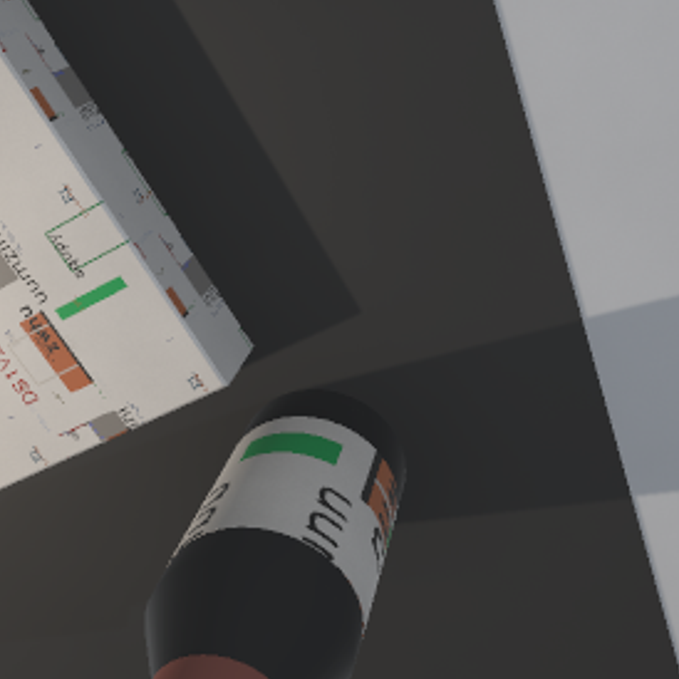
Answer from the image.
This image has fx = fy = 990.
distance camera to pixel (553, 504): 27.1 cm
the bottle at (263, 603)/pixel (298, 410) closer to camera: the bottle at (263, 603)
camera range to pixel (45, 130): 22.8 cm
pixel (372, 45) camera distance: 22.7 cm
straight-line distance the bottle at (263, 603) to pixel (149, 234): 9.6 cm
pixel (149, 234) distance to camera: 24.5 cm
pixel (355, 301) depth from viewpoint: 25.7 cm
